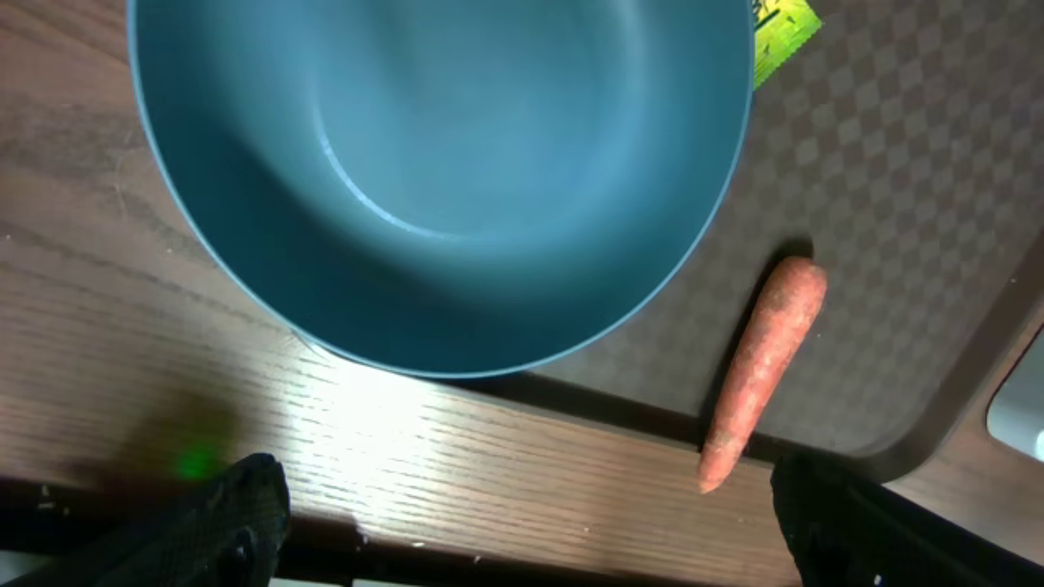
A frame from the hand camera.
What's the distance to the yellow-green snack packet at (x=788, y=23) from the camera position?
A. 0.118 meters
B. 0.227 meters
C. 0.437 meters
B
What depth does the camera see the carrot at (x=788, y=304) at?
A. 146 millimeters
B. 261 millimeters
B
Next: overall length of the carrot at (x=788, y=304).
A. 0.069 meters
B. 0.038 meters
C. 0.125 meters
C
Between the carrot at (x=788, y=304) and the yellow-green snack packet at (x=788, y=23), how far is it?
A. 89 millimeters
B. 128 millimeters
B
